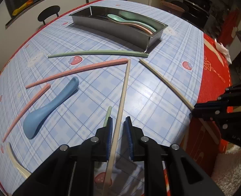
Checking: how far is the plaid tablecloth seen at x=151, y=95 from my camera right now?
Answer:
Around 146mm.
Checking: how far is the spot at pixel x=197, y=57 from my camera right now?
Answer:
Around 190mm.
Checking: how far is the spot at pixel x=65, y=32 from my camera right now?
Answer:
Around 224mm.
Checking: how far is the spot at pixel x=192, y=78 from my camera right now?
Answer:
Around 161mm.
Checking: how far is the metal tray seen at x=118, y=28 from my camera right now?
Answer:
Around 173mm.
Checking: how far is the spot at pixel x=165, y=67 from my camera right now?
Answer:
Around 169mm.
